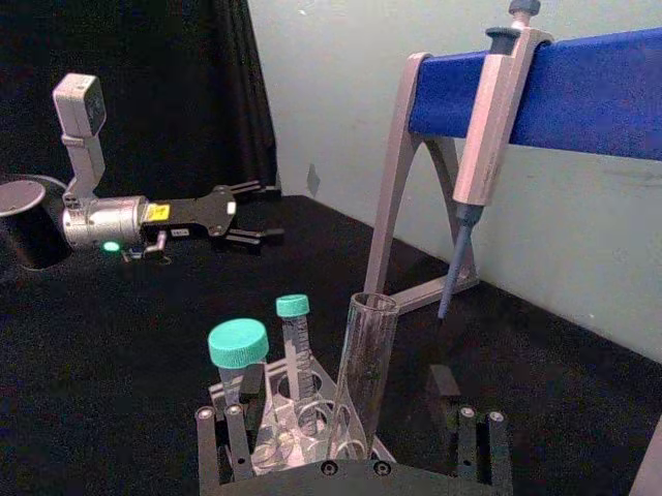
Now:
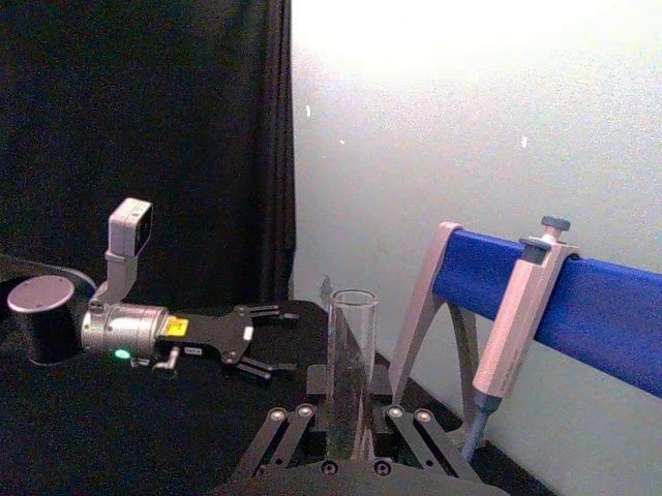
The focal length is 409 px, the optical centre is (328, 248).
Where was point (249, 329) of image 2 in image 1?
[232, 204]
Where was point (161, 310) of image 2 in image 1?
[139, 199]
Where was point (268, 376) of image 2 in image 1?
[257, 242]
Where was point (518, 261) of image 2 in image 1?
[487, 57]
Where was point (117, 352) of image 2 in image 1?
[105, 246]
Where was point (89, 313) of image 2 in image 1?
[67, 210]
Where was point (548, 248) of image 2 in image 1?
[517, 34]
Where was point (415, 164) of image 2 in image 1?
[380, 14]
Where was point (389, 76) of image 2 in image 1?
out of view
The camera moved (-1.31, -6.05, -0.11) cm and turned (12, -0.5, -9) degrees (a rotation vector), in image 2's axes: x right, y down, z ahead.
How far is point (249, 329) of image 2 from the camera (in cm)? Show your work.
Match in image 1: (232, 204)
Lens distortion: small
Without the rotation = (232, 204) rotated by (-12, 0.5, 9) degrees = (237, 275)
Disparity in y = 275 - 329 = -54 px
Pixels from centre = 275 - 248 = 27 px
Depth = (focal length * move down - pixels from centre * move ahead) / disparity = (409 * (-6.05) - 27 * (-0.11)) / (-54) = (-2474.45 - (-2.97)) / (-54) = -2471.48 / (-54) = 45.8 cm
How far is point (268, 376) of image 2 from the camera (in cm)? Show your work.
Match in image 1: (257, 242)
Lens distortion: small
Without the rotation = (257, 242) rotated by (-12, 0.5, 9) degrees = (255, 317)
Disparity in y = 317 - 376 = -59 px
Pixels from centre = 317 - 248 = 69 px
Depth = (focal length * move down - pixels from centre * move ahead) / disparity = (409 * (-6.05) - 69 * (-0.11)) / (-59) = (-2474.45 - (-7.59)) / (-59) = -2466.86 / (-59) = 41.8 cm
